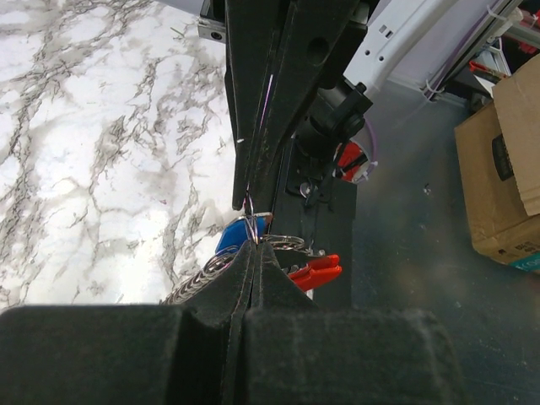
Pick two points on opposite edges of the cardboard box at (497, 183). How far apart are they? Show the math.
True size ~ 30.0 cm
Opposite edges: (497, 83), (497, 261)
Size in pixels = 261 - 83 = 178 px
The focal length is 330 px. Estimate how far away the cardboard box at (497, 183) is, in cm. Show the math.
Distance = focal length * true size / size in pixels = 330 * 30.0 / 178 = 55.6 cm
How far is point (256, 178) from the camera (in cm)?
15.0
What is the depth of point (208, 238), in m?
0.424
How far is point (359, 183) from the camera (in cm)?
54.2
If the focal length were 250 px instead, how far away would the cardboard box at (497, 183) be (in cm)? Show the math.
Distance = focal length * true size / size in pixels = 250 * 30.0 / 178 = 42.1 cm
